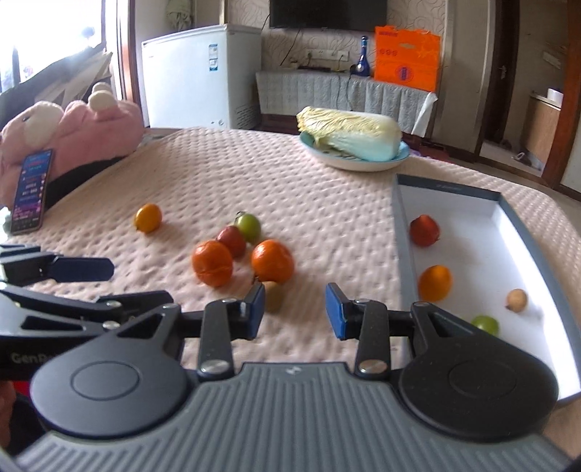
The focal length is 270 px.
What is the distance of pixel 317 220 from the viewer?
0.316 metres

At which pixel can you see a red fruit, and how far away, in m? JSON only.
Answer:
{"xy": [424, 230], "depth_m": 0.260}

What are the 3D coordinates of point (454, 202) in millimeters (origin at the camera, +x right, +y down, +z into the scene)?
(222, -29, 328)

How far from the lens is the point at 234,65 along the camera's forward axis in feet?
5.174

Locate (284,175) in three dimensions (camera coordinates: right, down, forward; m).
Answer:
(-0.016, -0.075, 0.411)

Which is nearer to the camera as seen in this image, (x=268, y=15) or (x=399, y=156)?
(x=399, y=156)

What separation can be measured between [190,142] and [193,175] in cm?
17.6

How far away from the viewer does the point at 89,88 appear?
84.6 centimetres

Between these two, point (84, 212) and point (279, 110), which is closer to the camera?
point (84, 212)

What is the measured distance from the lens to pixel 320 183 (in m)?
0.393

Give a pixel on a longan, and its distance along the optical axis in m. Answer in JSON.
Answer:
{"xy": [516, 299], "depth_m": 0.183}

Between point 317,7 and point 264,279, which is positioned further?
point 317,7

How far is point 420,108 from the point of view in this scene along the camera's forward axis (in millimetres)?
1443

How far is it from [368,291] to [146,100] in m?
2.406

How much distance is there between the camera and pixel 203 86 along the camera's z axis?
1.627 m

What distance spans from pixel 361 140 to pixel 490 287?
30.3 centimetres

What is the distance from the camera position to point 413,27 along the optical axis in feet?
4.748

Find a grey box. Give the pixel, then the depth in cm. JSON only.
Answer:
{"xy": [403, 232], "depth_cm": 24.5}

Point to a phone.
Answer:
[31,191]

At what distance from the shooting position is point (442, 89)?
161.5 cm

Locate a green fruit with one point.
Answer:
[485,325]

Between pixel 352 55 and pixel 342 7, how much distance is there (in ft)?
1.322
